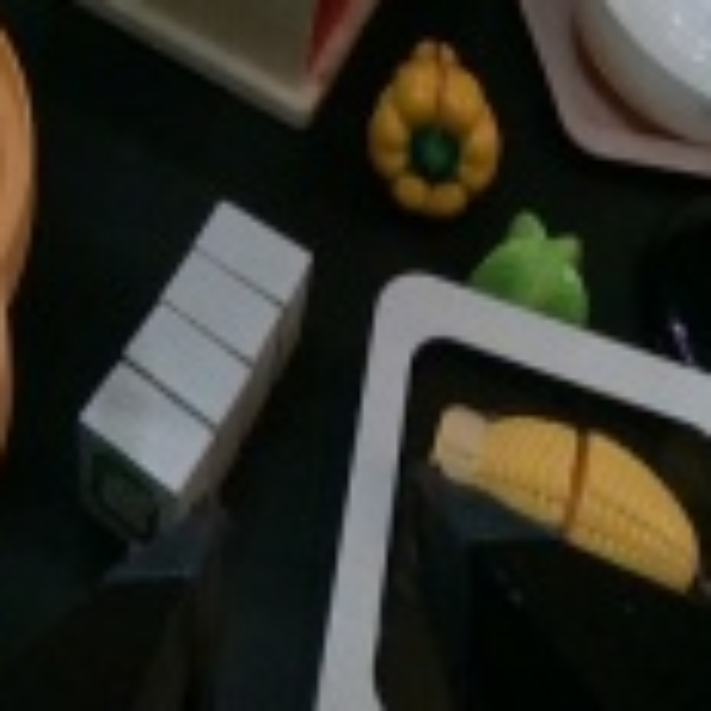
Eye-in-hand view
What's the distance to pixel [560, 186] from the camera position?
43.0 cm from the camera.
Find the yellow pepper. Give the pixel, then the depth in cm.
[438, 125], 37.1 cm
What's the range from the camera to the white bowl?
Close to 48.6 cm.
